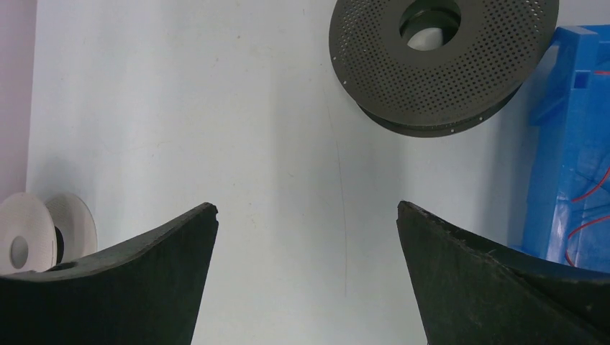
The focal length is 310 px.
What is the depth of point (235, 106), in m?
0.447
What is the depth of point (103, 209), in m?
0.537
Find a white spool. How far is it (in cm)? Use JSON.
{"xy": [43, 233], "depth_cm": 48.6}
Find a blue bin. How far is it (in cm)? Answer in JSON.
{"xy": [557, 158], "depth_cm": 23.2}
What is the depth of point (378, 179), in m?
0.362
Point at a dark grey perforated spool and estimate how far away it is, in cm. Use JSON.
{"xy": [442, 60], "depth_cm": 28.1}
